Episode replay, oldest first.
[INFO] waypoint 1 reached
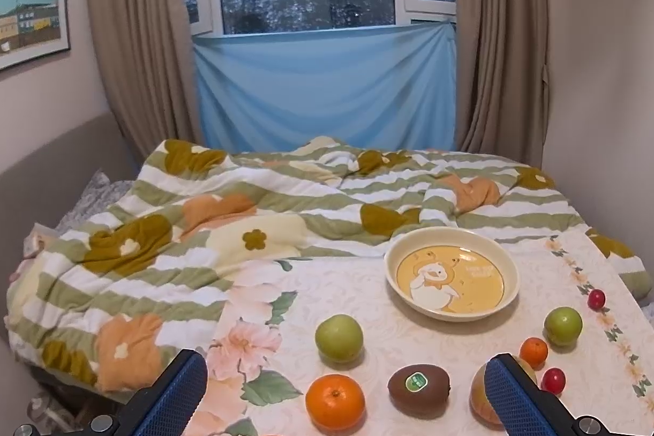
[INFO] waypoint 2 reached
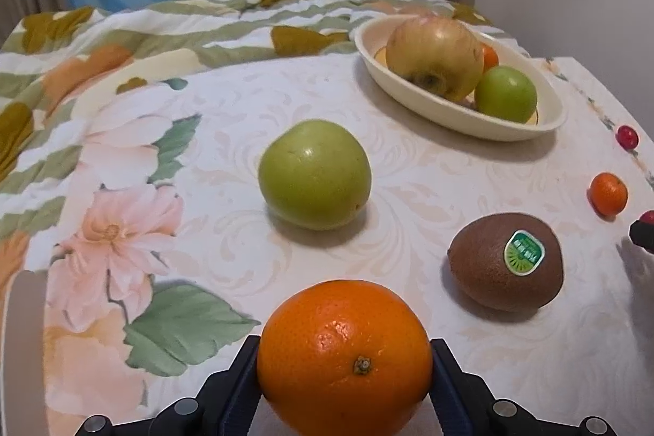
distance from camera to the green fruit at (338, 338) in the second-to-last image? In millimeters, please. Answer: About 355 millimeters.
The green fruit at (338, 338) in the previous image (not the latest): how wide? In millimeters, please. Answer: About 53 millimeters.
